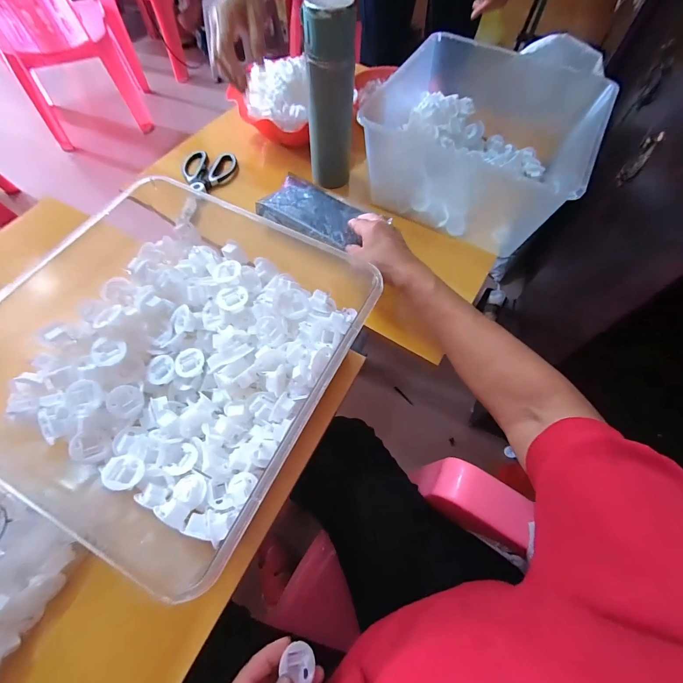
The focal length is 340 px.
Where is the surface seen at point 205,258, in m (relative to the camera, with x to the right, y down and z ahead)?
(-0.161, -0.098, 0.400)

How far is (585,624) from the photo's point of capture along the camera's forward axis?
0.189 meters

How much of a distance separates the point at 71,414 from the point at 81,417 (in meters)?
0.013

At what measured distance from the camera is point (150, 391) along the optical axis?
37.5 cm

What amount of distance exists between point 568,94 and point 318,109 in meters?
0.770

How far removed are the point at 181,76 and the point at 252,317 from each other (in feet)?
6.191

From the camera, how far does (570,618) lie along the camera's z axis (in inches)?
7.79

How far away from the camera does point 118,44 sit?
1371mm

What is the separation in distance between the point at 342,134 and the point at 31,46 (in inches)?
52.87

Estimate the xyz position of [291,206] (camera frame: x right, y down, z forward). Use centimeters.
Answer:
(-7.6, -20.7, 51.8)

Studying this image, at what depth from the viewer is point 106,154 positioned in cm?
143.9

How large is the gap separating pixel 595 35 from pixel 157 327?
234.1 cm

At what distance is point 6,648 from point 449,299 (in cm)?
51.2

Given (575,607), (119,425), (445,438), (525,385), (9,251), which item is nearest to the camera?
(575,607)

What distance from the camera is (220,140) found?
0.650 meters

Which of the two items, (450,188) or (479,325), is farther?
(450,188)

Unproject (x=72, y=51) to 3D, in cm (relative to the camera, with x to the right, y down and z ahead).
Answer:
(-94.9, -102.3, 118.9)

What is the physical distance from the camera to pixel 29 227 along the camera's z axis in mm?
568

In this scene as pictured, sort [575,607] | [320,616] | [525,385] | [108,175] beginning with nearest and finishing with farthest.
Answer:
1. [575,607]
2. [525,385]
3. [320,616]
4. [108,175]

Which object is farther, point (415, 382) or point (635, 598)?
point (415, 382)

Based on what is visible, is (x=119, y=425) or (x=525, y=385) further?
(x=119, y=425)

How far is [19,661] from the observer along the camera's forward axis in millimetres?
297

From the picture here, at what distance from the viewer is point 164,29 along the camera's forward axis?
1.491m
